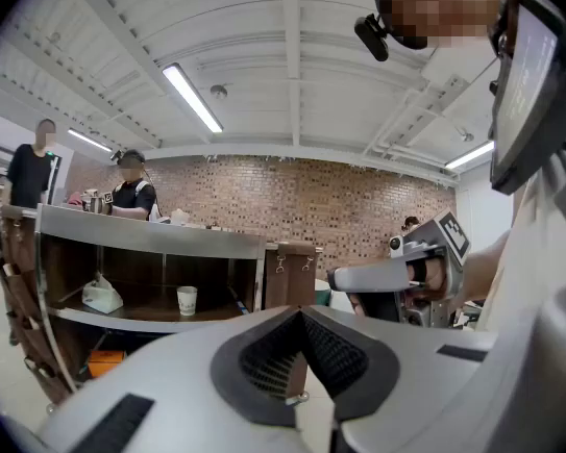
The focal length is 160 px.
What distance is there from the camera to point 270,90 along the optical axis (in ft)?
5.149

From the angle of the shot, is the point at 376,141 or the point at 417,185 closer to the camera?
the point at 376,141

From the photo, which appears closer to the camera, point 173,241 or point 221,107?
point 173,241

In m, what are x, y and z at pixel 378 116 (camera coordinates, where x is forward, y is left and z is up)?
(1.641, -1.254, 1.483)

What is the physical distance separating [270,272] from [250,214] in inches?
78.48

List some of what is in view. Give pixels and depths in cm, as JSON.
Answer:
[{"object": "brick wall", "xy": [367, 206], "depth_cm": 236.5}]

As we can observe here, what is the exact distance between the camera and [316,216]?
240.8 cm

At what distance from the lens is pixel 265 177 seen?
8.205 ft

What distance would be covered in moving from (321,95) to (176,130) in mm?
2604

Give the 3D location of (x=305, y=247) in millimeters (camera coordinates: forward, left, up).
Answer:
(588, -87, -79)

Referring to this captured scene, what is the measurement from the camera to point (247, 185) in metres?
2.489

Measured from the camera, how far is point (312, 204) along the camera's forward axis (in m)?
2.430

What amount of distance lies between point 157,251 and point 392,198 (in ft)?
9.898

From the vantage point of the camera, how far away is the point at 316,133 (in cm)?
232.2

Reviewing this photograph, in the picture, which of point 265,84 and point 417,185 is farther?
point 417,185

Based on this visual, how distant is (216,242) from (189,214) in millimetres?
2452

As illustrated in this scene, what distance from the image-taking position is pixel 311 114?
190.7 cm

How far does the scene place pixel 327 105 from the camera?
1702 millimetres
